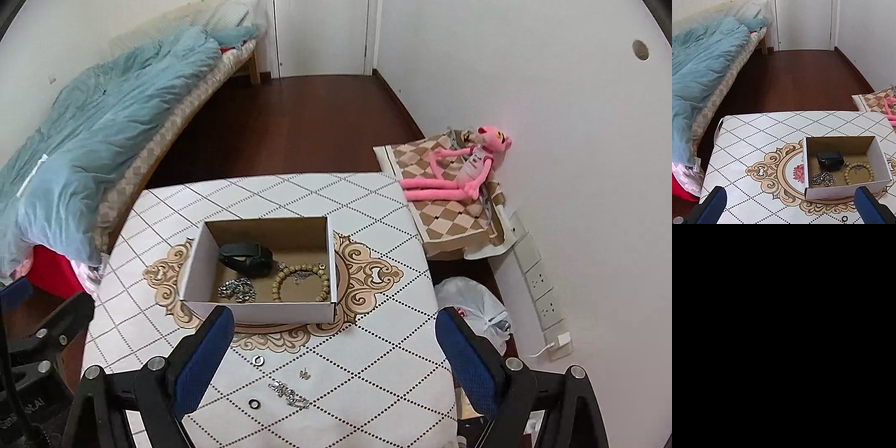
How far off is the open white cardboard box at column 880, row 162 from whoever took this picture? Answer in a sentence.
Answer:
The open white cardboard box at column 880, row 162 lies at roughly 12 inches from the camera.
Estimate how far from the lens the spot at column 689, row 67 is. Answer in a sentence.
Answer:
The spot at column 689, row 67 appears at a camera distance of 24 inches.
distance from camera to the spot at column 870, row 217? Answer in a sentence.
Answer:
Along the camera's viewing axis, the spot at column 870, row 217 is 3 inches out.
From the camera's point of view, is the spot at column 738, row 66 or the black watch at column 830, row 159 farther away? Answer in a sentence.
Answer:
Comparing the black watch at column 830, row 159 with the spot at column 738, row 66, the object at greater depth is the spot at column 738, row 66.
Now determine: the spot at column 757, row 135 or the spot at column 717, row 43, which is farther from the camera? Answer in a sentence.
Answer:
In this photo, of the spot at column 757, row 135 and the spot at column 717, row 43, the more distant one is the spot at column 717, row 43.
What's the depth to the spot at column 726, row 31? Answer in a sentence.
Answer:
The distance from the camera to the spot at column 726, row 31 is 48 inches.
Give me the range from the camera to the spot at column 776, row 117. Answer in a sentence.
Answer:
The spot at column 776, row 117 lies at roughly 20 inches from the camera.
